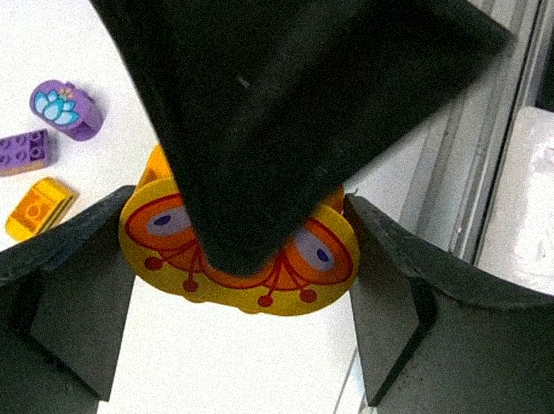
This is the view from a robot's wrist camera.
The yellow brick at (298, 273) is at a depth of 12.4 cm.
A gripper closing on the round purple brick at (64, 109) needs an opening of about 4.3 cm.
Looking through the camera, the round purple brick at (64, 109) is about 43.0 cm away.
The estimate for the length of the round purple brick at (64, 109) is 7.1 cm.
